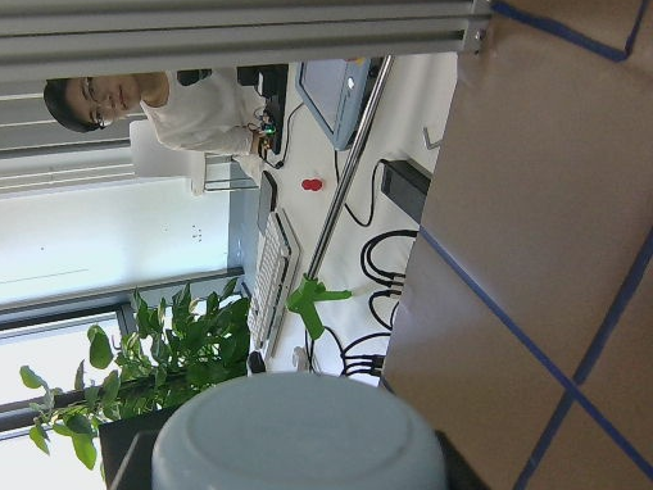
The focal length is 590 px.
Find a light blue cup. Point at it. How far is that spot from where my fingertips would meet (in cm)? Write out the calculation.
Where the fingertips would meet: at (289, 463), depth: about 16.0 cm
Light blue cup: at (286, 462), depth: about 11.1 cm
Ahead = object depth - fingertip depth = 11.1 - 16.0 = -4.9 cm
Right of the fingertips: about -0.4 cm
Down from the fingertips: about -1.9 cm
Total distance = sqrt(ahead^2 + right^2 + down^2) = sqrt((-4.9)^2 + (-0.4)^2 + (-1.9)^2) = 5.3 cm
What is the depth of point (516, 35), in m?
0.493
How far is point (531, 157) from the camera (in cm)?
49.5
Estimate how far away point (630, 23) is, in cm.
39.7
